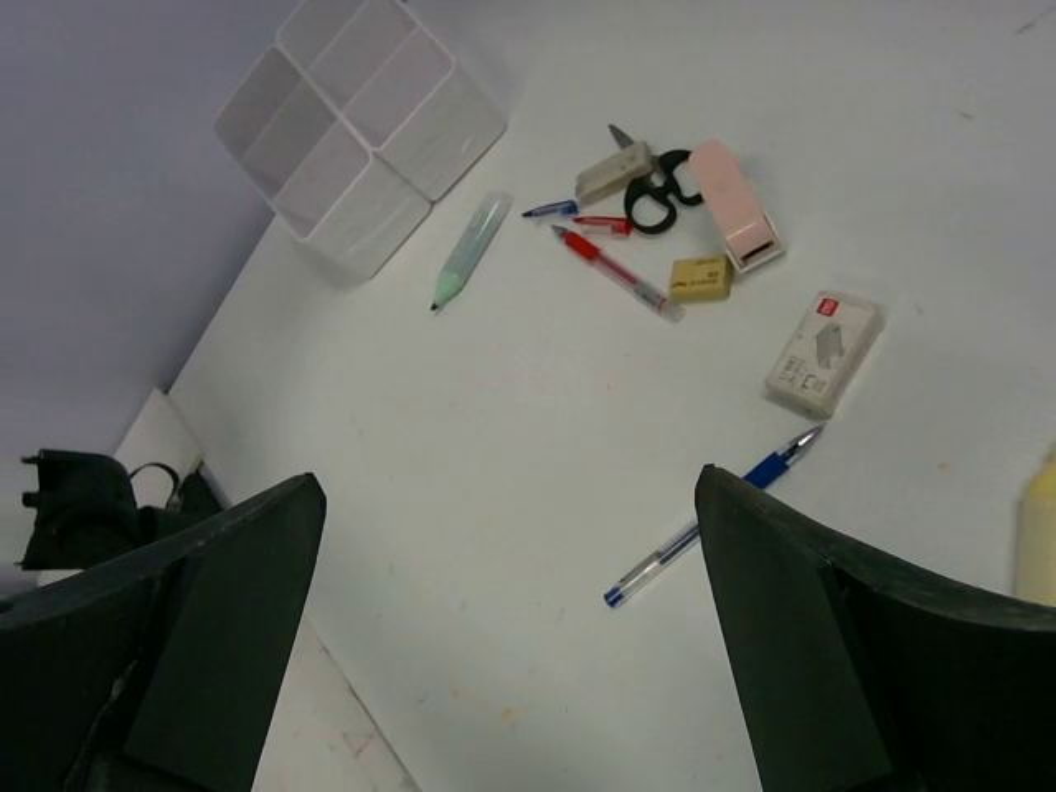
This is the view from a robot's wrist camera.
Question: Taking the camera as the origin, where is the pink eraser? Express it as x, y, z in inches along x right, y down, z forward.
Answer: (4.4, -3.3, 13.0)

